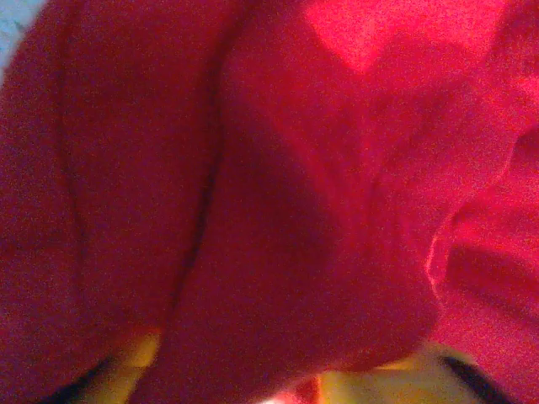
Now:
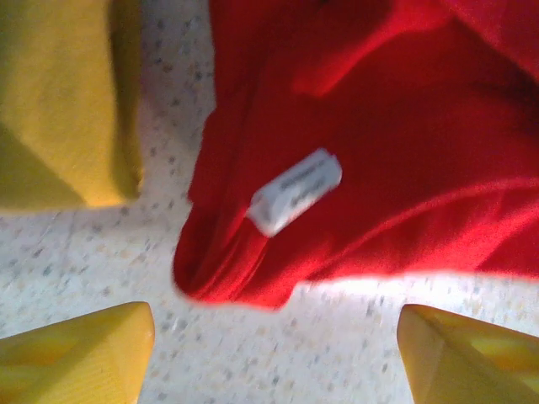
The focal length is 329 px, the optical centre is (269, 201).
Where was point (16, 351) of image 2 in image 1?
on the gripper
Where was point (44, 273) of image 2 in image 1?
out of view
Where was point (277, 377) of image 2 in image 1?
out of view
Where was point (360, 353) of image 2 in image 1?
out of view
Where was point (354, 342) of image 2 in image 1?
out of view
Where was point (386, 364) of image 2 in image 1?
out of view
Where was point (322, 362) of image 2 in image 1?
out of view
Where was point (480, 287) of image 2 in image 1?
out of view
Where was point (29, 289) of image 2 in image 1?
out of view
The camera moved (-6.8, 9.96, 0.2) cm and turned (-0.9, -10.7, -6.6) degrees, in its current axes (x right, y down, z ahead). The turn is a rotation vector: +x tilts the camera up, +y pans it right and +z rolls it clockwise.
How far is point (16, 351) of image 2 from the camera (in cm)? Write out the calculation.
Same point in image 1: it moves with the camera, so can't triangulate
Estimated depth: about 6.6 cm
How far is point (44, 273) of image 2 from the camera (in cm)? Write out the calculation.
Same point in image 1: out of view, so can't triangulate
Estimated depth: about 13.4 cm
